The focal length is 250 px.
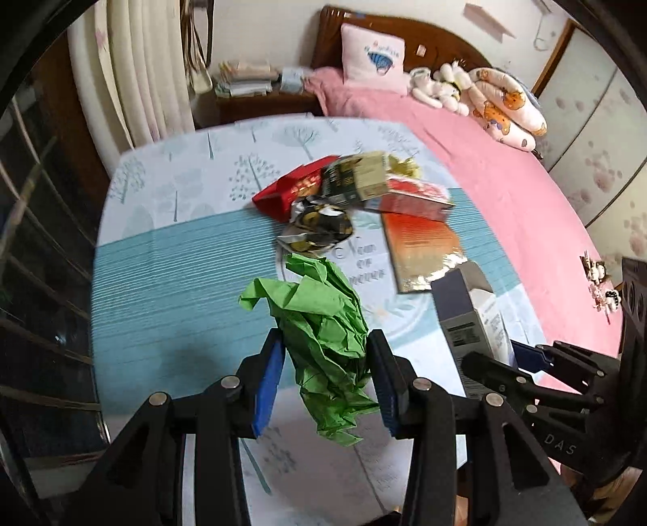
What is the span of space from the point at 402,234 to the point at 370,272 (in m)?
0.077

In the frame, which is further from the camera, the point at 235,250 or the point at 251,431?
the point at 235,250

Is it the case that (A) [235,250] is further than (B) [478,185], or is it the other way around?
(B) [478,185]

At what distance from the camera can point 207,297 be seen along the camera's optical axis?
0.251m

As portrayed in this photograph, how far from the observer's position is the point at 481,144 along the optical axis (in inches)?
37.99

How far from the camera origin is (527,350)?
0.437 feet

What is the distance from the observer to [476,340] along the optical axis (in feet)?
0.447

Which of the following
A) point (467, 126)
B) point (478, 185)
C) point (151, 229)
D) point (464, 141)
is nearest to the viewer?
point (151, 229)

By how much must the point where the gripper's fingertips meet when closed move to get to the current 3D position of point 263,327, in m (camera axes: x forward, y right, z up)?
(0.118, -0.061, -0.021)

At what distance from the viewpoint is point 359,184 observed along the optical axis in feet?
0.974

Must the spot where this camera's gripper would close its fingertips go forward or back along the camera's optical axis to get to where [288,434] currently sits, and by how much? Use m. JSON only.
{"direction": "forward", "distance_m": 0.073}

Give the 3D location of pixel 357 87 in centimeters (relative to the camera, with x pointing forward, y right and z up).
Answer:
(90.3, 16.3, 85.7)

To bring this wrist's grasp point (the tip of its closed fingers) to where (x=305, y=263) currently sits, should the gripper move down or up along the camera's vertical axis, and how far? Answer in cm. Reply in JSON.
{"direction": "up", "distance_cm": 4.0}

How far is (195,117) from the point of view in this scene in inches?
37.96

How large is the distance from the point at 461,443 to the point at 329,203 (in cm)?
33.2

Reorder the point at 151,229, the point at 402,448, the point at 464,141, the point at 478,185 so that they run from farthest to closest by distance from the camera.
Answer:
the point at 464,141 > the point at 478,185 > the point at 151,229 > the point at 402,448

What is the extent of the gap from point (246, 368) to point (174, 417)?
34mm

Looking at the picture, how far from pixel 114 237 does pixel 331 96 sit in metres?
1.006

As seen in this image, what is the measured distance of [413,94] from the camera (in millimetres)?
1041

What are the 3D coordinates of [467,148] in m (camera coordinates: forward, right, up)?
(0.863, 0.640, 0.552)

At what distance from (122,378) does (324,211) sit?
293 millimetres

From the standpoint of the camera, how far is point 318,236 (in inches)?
10.21

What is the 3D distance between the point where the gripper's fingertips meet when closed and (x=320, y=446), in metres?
0.152

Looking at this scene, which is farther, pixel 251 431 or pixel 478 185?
pixel 478 185

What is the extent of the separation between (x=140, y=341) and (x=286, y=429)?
179mm

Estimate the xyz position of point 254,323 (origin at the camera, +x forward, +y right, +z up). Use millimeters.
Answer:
(249, -70, -51)

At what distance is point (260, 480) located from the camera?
17.4 centimetres
